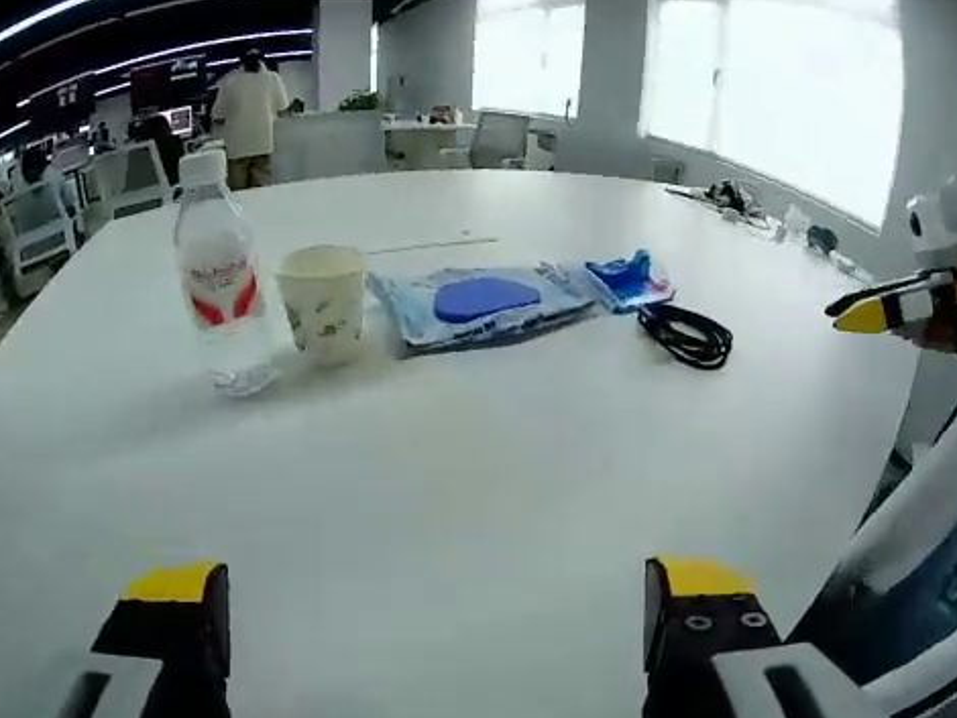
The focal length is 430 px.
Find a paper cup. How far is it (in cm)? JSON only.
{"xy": [320, 304], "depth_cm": 29.5}
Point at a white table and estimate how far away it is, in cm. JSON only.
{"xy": [383, 507], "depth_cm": 23.0}
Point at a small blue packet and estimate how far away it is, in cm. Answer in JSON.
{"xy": [630, 279], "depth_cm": 48.0}
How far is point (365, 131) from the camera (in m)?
1.503
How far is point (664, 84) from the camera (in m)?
2.052
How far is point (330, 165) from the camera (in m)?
1.535
